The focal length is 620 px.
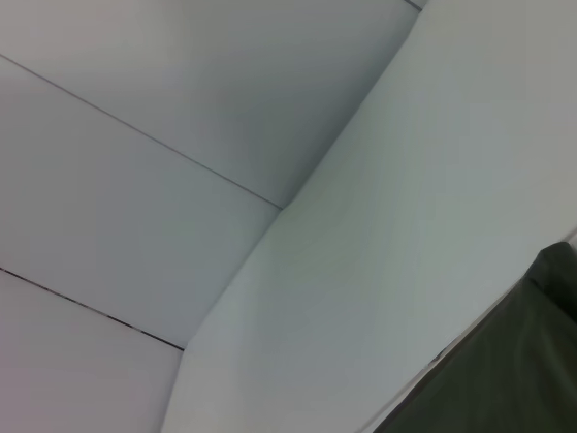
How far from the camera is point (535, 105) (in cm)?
49.2

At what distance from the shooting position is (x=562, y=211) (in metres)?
0.398

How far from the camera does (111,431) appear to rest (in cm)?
111.9

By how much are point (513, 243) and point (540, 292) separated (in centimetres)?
6.8

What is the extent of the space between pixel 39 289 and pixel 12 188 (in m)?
0.222

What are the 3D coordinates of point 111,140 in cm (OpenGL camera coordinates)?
(-28.5, 12.4, -102.3)

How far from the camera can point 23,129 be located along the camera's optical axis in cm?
101.2

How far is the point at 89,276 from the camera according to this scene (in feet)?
3.889

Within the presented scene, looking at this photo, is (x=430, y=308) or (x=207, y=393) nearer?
(x=430, y=308)

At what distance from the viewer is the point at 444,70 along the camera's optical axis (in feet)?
2.348

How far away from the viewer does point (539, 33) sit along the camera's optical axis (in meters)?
0.547

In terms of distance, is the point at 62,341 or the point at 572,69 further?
the point at 62,341

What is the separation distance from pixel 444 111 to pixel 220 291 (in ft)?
2.244

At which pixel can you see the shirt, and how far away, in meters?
(511, 384), 0.354 meters

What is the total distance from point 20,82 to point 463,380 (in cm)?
83.1

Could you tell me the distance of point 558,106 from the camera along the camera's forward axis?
1.509ft

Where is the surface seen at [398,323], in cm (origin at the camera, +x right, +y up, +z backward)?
(9.2, -9.0, -52.0)

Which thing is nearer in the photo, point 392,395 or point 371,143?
point 392,395
